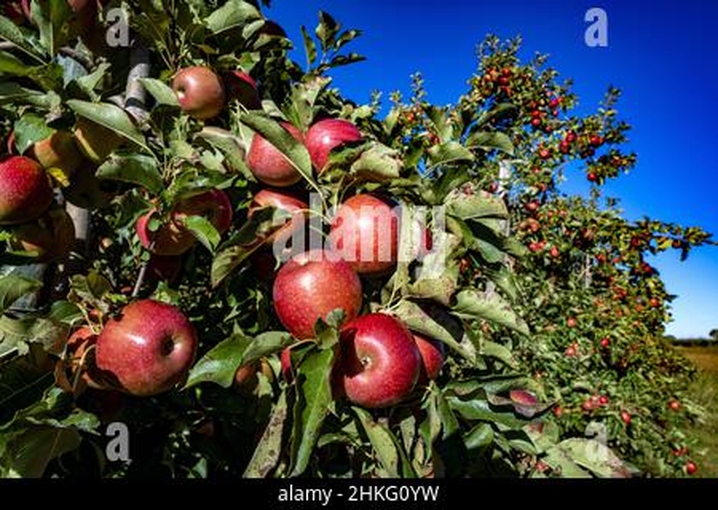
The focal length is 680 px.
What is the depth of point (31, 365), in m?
0.535
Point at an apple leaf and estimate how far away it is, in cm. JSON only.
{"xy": [310, 405], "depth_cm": 47.9}
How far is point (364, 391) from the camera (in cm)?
53.4
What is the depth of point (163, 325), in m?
0.572
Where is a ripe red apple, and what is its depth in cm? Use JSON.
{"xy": [147, 348], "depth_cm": 55.1}
